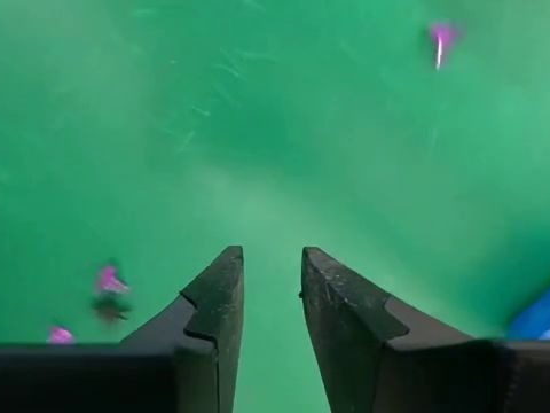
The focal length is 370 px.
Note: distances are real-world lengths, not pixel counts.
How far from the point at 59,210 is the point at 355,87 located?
0.218m

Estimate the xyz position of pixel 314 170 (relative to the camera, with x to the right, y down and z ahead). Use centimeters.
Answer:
(2.7, -2.5, 26.0)

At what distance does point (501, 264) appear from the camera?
29.3 cm

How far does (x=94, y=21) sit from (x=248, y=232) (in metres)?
0.168

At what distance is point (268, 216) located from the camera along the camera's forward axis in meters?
0.265

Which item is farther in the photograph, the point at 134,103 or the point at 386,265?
the point at 386,265

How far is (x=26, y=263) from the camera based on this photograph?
25.5 cm

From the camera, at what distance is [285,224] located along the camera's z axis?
26.8 centimetres

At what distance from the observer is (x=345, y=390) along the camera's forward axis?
3.05 inches

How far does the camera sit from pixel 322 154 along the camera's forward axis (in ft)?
0.847

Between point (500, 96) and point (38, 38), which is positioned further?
point (500, 96)

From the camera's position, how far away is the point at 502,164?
27.3 centimetres

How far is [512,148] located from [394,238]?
101 millimetres

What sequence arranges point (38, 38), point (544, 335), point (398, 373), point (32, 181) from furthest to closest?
point (544, 335) → point (32, 181) → point (38, 38) → point (398, 373)

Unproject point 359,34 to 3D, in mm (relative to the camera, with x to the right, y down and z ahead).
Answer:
(53, -109, 242)

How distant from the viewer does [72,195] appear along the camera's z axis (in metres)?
0.247

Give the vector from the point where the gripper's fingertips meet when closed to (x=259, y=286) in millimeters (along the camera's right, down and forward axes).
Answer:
(-14, 41, 167)

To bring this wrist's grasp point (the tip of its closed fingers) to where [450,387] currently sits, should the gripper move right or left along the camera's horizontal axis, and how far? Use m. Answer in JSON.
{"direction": "right", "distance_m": 0.018}

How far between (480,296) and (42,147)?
336 mm

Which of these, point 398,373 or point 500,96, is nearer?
point 398,373

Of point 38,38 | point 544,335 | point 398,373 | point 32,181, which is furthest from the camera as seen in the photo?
point 544,335

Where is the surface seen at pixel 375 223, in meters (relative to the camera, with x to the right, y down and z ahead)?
(0.071, 0.012, 0.274)

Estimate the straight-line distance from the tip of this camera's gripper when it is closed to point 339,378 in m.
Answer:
0.036

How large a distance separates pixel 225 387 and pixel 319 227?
202 millimetres

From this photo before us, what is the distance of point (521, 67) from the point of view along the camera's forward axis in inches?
10.13

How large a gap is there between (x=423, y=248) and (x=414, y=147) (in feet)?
0.246

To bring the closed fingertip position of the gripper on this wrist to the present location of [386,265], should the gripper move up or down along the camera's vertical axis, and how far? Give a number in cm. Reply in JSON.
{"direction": "down", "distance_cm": 2.6}
